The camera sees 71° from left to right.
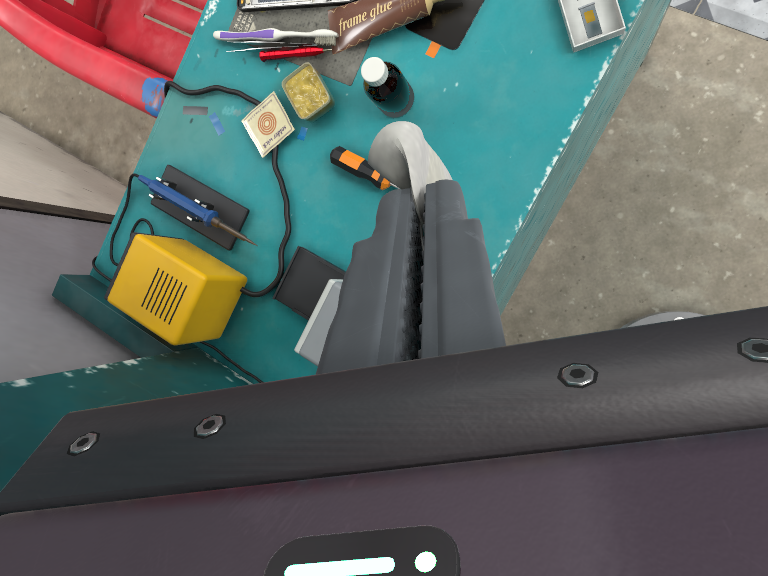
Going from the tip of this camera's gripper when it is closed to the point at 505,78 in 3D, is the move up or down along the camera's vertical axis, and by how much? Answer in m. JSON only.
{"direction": "up", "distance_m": 0.210}

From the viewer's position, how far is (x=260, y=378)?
27.06 inches

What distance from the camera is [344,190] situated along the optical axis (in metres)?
0.654

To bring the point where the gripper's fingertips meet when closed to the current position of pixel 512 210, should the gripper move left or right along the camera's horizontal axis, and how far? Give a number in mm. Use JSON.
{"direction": "right", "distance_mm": 129}

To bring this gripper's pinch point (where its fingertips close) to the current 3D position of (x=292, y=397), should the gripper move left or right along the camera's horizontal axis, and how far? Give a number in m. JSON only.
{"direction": "left", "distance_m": 0.027}

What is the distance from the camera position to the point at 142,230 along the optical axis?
739mm

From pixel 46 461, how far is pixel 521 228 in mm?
588

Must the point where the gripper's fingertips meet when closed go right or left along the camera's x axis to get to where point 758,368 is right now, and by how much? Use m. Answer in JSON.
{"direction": "right", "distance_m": 0.028}

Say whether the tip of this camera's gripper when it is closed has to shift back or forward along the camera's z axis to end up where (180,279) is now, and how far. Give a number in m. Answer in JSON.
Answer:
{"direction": "forward", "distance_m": 0.423}

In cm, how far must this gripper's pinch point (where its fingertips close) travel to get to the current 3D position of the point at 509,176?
44.4

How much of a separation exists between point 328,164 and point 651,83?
0.960 meters

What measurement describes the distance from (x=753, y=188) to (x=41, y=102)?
6.779ft

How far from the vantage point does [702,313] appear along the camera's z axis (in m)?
1.217

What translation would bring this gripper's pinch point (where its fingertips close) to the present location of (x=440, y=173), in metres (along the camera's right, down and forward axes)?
(0.008, -0.022, 0.030)

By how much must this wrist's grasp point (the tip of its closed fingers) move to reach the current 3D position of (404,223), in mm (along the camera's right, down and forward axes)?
(-8, 6, -31)

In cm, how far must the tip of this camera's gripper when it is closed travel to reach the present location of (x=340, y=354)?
9.2

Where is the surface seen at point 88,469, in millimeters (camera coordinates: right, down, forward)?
(-41, 25, 75)

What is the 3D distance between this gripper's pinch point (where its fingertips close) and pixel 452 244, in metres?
0.054

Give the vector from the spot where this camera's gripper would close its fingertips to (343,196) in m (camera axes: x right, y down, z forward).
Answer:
(-0.064, -0.088, 0.471)

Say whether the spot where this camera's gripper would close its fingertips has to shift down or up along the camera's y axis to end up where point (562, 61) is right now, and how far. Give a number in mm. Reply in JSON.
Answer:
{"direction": "up", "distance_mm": 221}
